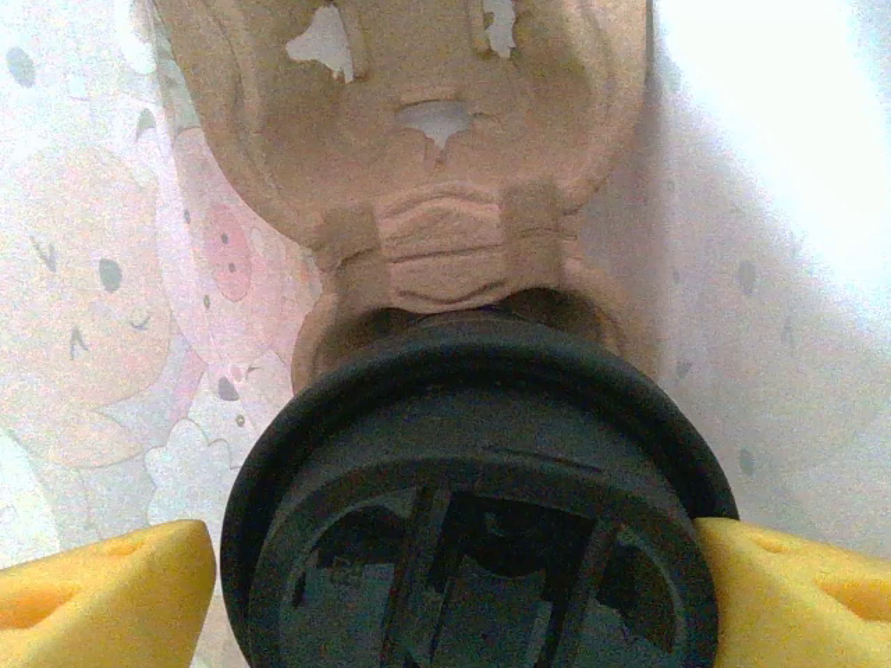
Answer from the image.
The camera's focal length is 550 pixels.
The lateral move that lines the hand up with the takeout coffee at (475, 528) is 0.3 centimetres to the right.
In this camera frame, the fingers aim at the takeout coffee at (475, 528) once they move up.
